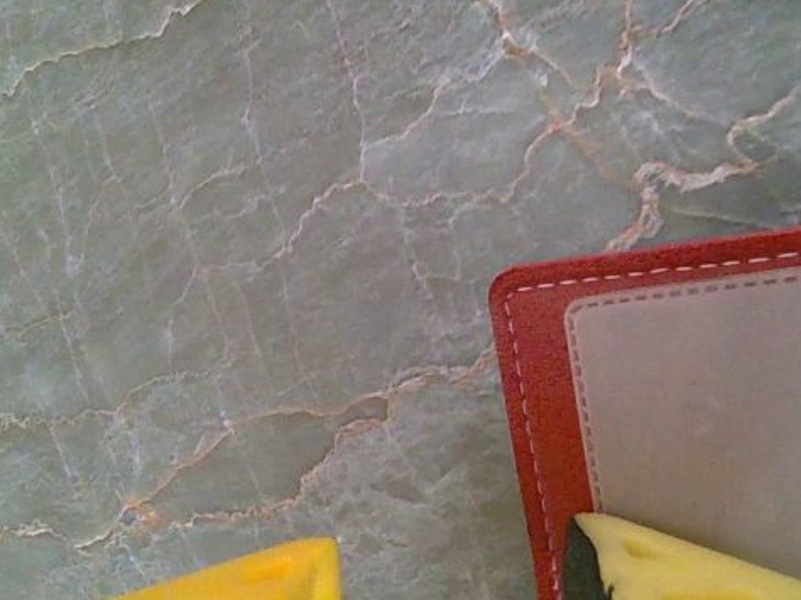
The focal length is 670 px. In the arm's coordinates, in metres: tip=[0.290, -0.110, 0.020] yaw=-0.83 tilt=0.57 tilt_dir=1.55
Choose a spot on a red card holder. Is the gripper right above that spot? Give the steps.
Red card holder: at (536, 404)
Spot straight below the gripper: (485, 521)
Gap right in the picture ~ 0.010 m
Gap up in the picture ~ 0.020 m
Picture right, in the arm's axes = (cos(yaw), sin(yaw)) = (cos(-0.83), sin(-0.83)) = (0.675, -0.738)
Picture up, in the arm's axes = (-sin(yaw), cos(yaw)) = (0.738, 0.675)
Move = gap right * picture right + gap up * picture up = 0.010 * (0.675, -0.738) + 0.020 * (0.738, 0.675) = (0.022, 0.006) m
Goal = tip + move = (0.290, -0.110) + (0.022, 0.006) = (0.312, -0.104) m
Distance to move = sqrt(0.022**2 + 0.006**2) = 0.023 m
Lined up (within 0.02 m)? 0.023 >= 0.02, so no
